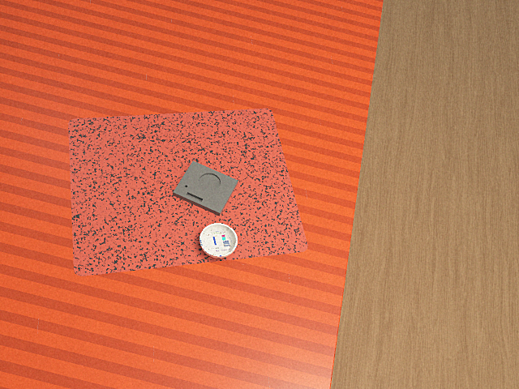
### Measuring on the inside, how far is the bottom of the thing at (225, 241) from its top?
2.0 centimeters

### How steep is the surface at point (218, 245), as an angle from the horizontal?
0 deg

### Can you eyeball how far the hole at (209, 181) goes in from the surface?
0.5 centimeters

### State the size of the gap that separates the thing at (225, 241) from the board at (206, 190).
3.0 centimeters

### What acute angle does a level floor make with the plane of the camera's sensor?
34 deg

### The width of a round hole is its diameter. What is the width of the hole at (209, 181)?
4.5 centimeters

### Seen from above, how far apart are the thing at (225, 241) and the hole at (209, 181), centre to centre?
14.0 centimeters

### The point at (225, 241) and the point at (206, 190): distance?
12.0 centimeters

